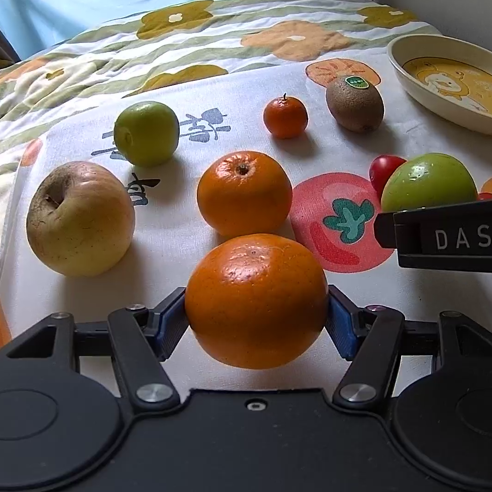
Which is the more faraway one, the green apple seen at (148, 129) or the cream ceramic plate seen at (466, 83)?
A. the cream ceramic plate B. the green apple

A.

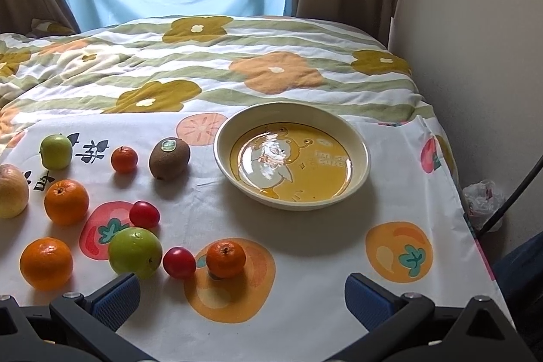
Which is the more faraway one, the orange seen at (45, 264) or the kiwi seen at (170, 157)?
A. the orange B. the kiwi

B.

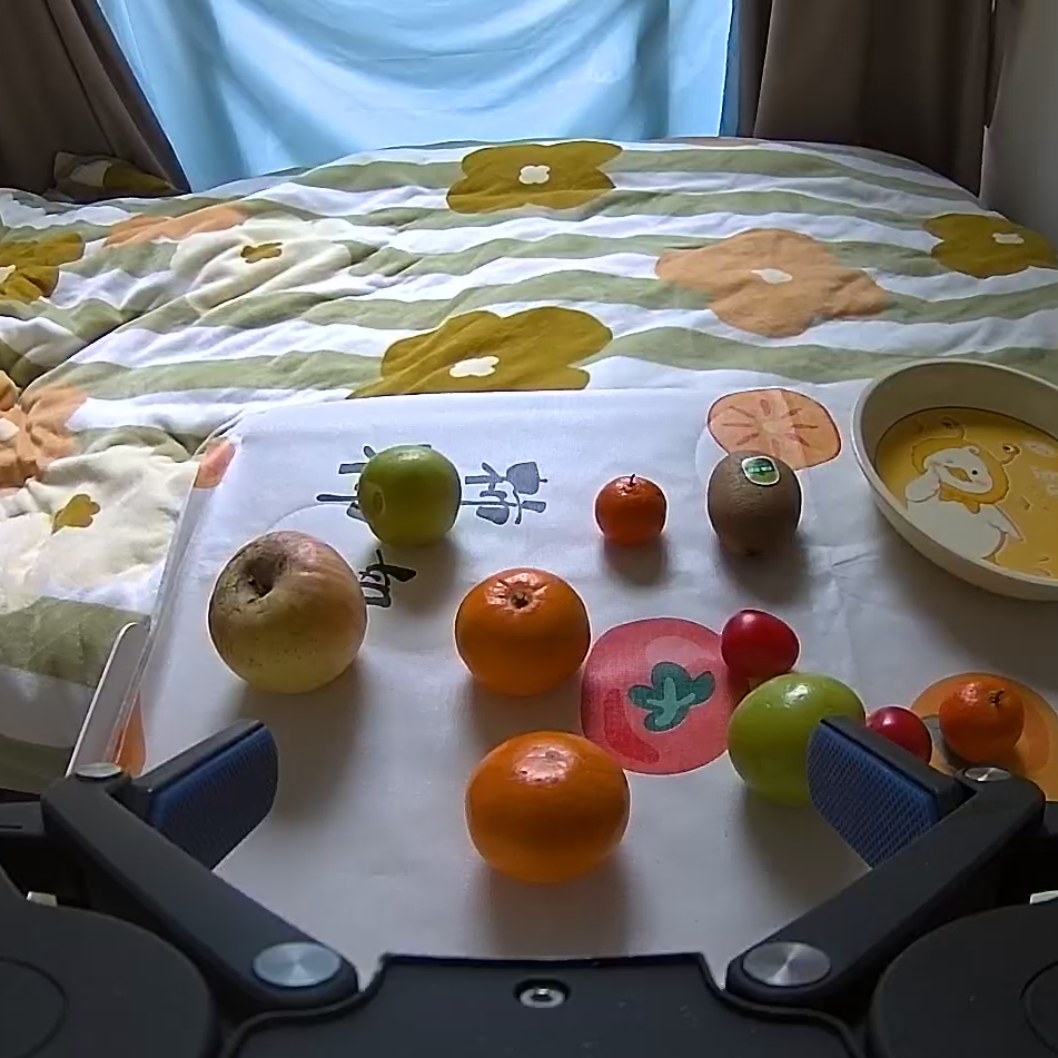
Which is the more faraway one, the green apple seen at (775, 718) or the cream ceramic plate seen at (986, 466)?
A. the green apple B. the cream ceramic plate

B.

